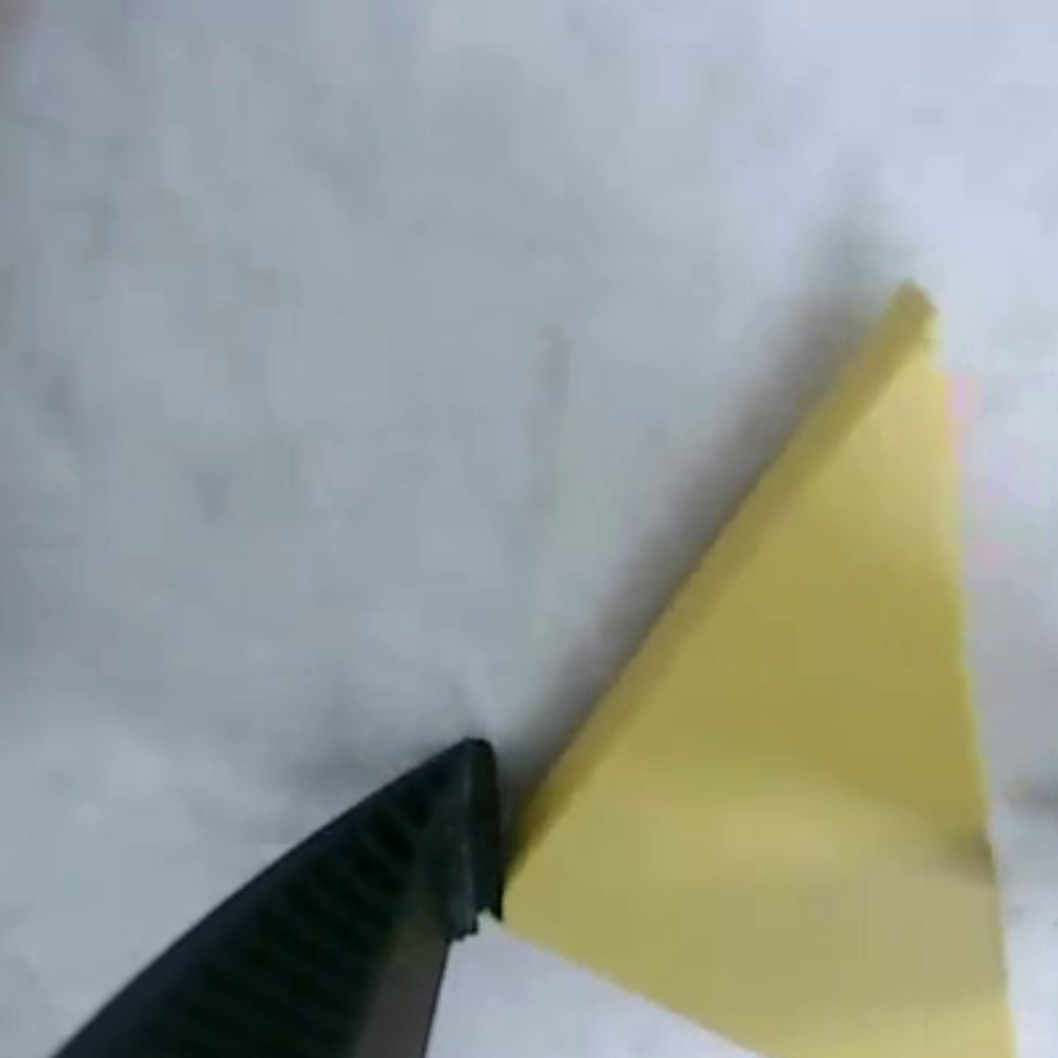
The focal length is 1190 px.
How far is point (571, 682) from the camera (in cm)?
11.2
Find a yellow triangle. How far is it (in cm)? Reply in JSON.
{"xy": [837, 634], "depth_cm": 10.4}
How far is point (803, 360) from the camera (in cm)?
9.7
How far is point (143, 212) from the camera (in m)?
0.10
